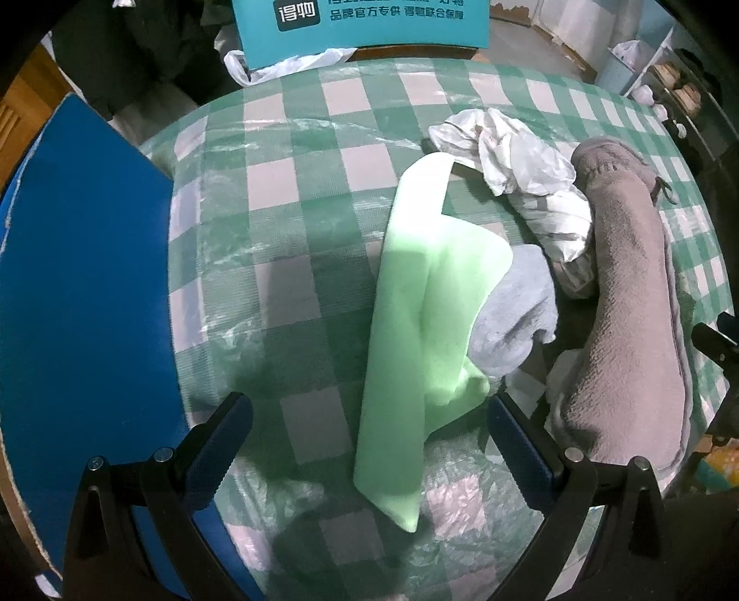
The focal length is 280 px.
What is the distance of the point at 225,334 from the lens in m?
0.13

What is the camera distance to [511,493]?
123 millimetres

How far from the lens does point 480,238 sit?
0.12 m

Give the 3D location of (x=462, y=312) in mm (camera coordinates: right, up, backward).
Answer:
(41, 0, -117)

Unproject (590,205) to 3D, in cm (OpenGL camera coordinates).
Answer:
(12.8, 6.1, -11.7)

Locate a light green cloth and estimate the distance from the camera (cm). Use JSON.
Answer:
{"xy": [411, 333], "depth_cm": 12.7}

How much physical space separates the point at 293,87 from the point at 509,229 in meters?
0.18

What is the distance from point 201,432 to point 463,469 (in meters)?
0.13

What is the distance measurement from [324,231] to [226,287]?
0.198 ft

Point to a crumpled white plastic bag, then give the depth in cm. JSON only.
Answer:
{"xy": [522, 171], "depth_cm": 12.3}

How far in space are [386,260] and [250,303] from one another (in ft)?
0.24

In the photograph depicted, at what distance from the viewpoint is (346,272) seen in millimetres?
145

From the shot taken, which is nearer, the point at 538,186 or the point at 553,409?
the point at 553,409

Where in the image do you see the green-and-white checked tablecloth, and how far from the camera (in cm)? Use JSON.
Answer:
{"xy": [296, 185], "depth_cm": 15.1}

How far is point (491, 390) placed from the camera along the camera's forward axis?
0.456ft

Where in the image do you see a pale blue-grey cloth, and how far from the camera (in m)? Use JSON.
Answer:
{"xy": [517, 310], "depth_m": 0.105}

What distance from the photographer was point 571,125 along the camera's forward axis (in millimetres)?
165

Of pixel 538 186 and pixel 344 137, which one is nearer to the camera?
pixel 538 186

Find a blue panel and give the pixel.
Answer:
(83, 287)

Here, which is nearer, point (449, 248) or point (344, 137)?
point (449, 248)

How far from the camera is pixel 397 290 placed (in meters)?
0.13

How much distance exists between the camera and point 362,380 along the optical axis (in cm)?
13.6
